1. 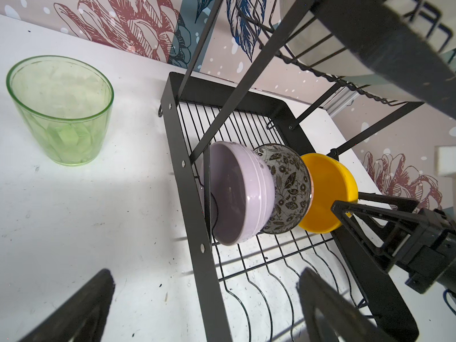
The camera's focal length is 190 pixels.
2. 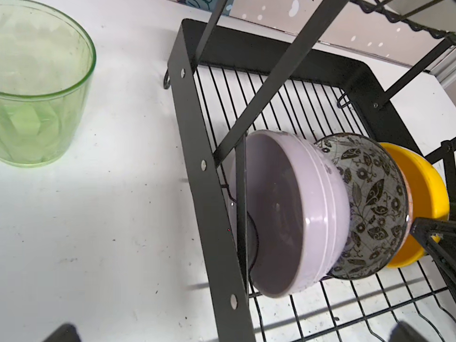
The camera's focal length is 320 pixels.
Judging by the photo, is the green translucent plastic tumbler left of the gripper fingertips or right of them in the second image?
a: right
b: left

b

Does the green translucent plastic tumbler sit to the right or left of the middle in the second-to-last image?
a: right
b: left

b

